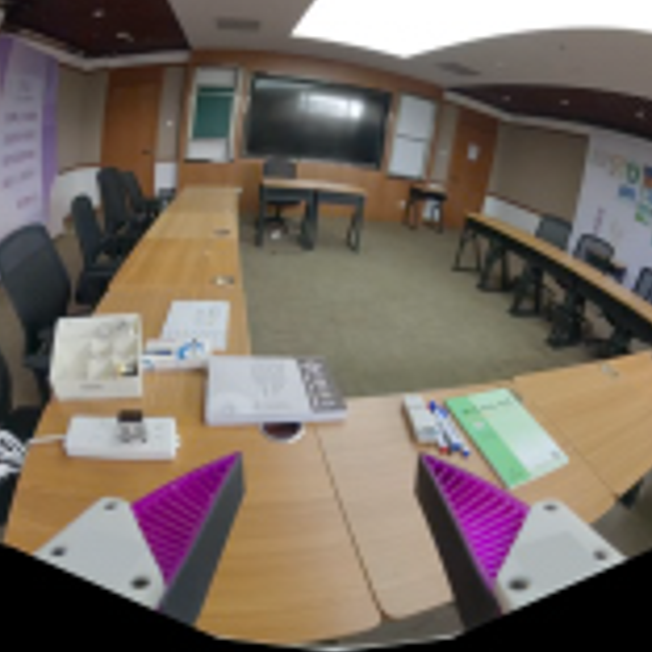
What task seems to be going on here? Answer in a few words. Possibly picking up or tidying tabletop items
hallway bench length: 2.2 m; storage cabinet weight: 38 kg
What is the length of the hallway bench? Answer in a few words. 2.2 m
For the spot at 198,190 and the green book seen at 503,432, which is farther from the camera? The spot at 198,190
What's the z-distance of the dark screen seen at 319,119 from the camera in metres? ~5.08m
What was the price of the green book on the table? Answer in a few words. Can't tell from the photo
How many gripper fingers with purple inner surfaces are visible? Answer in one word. Two
